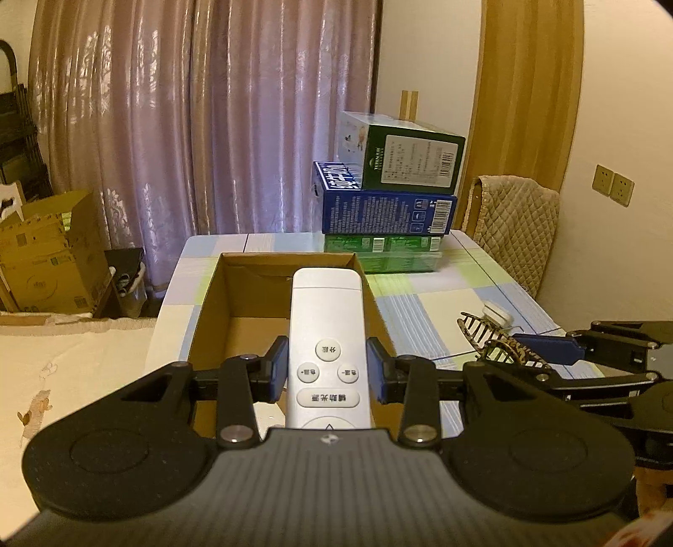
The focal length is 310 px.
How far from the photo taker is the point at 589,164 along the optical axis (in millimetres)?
781

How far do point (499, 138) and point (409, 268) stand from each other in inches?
20.33

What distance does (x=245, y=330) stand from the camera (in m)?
0.502

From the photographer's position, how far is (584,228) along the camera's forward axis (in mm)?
852

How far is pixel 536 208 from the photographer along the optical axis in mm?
871

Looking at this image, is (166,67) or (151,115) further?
(151,115)

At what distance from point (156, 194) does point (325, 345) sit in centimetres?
162.1

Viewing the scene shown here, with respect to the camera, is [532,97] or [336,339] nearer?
[336,339]

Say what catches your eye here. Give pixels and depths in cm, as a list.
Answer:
- quilt-covered chair [518,227]: 88.7 cm
- checked cloth [429,294]: 63.2 cm
- white remote control [326,319]: 15.7 cm

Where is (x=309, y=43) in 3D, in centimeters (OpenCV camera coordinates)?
(-9.6, -104.6, 120.4)

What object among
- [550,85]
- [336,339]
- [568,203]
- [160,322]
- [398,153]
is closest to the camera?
[336,339]

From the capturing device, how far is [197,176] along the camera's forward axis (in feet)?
4.574

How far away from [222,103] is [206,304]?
1252 millimetres

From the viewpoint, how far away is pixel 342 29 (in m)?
1.212

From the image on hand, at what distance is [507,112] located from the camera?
0.738 metres

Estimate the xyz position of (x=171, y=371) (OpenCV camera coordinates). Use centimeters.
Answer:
(-5.0, 3.3, 8.6)

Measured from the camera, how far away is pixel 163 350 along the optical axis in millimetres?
443

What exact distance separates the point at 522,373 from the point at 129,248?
1895mm
